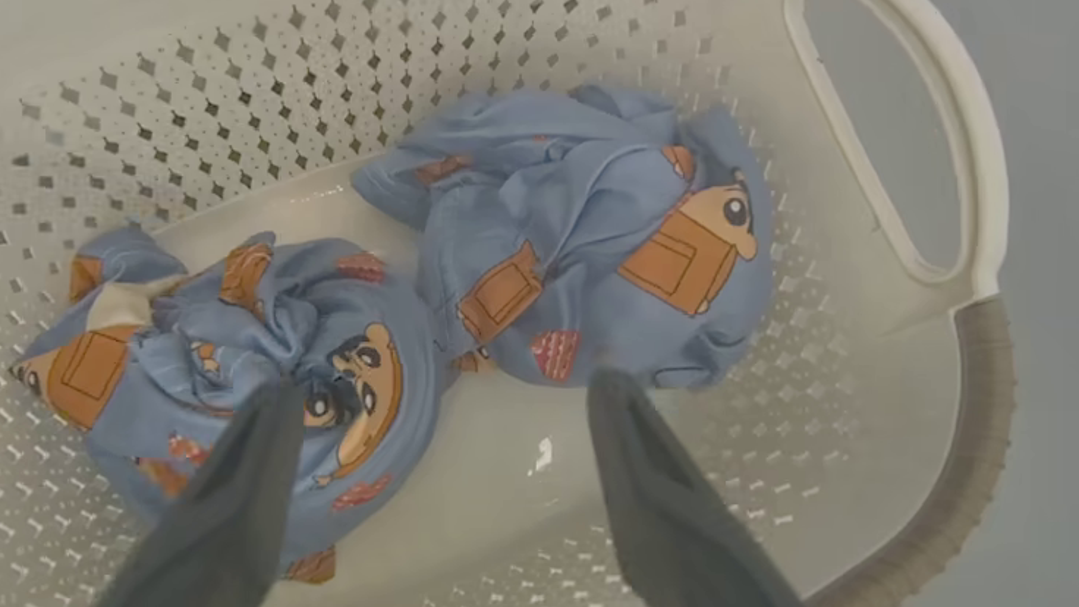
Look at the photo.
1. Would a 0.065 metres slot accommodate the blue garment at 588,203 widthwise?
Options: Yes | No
No
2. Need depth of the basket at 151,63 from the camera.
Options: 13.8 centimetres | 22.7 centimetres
22.7 centimetres
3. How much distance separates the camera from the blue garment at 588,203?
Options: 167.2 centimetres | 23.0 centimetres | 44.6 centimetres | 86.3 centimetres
23.0 centimetres
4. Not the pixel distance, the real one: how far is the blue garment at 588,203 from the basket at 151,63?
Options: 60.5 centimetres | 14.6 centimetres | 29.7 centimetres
14.6 centimetres
